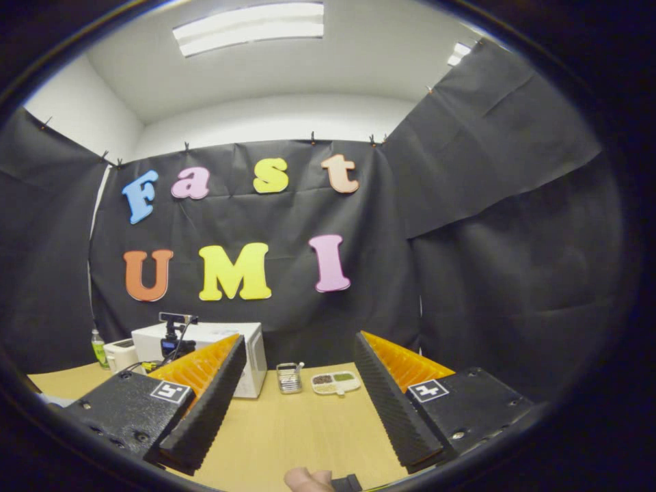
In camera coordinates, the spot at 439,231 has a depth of 91.5 centimeters.
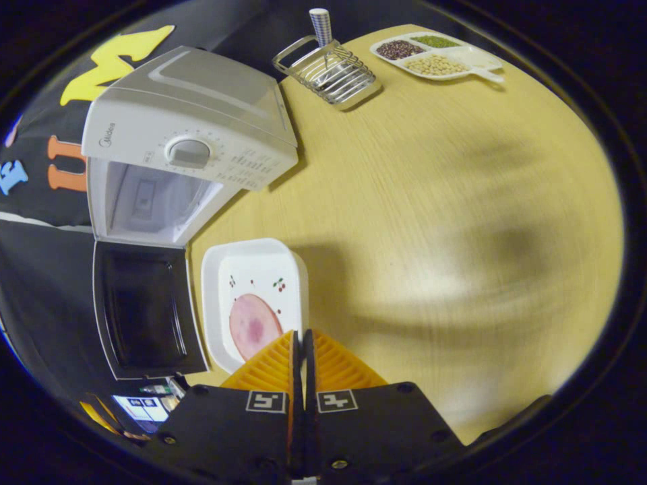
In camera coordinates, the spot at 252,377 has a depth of 7.7 centimeters.
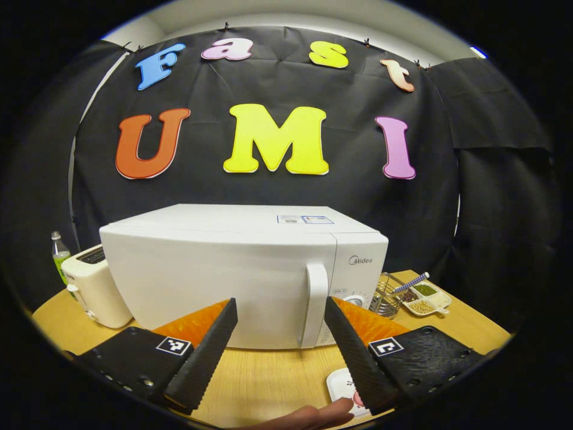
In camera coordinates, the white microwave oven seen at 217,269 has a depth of 19.6 centimeters.
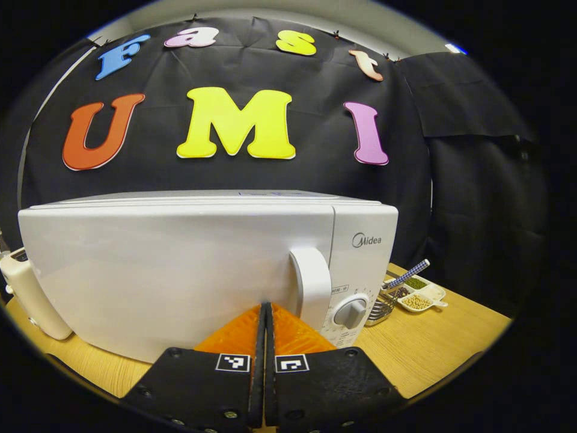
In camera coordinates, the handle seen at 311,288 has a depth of 10.7 centimeters.
